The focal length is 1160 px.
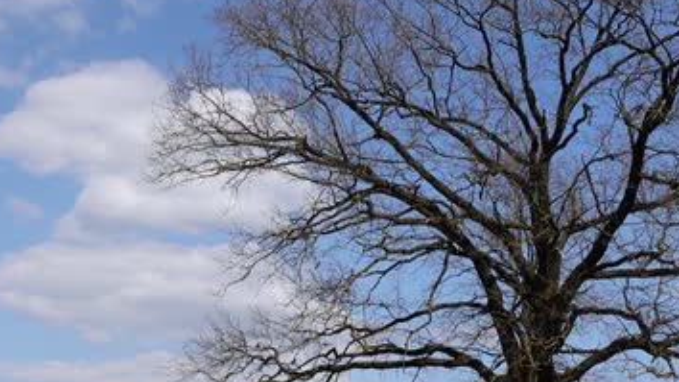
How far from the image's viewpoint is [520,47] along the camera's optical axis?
29.9 meters

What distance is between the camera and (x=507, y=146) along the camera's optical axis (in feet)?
96.2

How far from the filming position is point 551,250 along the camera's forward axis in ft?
93.6

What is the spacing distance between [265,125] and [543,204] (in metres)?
7.03

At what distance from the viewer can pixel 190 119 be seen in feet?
93.0

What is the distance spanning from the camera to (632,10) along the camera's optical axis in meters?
28.6

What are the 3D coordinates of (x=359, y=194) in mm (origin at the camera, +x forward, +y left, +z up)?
(28118, -478, -94)

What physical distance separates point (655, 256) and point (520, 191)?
3.50 m

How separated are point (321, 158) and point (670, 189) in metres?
8.30

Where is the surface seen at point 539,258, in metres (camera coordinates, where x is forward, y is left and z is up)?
(28.74, -4.90, -1.65)

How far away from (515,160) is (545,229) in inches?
88.4

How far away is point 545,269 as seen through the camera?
1127 inches

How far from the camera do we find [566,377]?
2845 centimetres

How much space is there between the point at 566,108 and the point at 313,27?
6662 millimetres

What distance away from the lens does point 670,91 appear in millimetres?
28288

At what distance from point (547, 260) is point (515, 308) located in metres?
1.63

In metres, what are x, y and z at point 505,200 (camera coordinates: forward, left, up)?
(28.43, -4.01, -0.24)

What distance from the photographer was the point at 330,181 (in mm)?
28198
